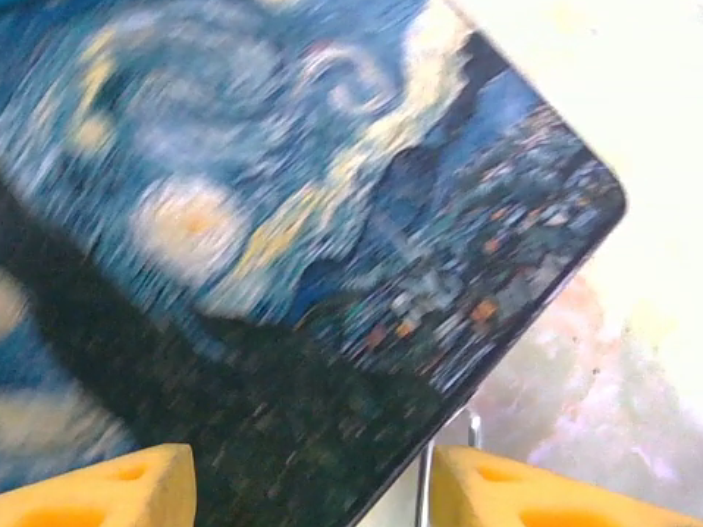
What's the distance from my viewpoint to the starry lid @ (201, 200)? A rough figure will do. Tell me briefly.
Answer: Approximately 165mm.
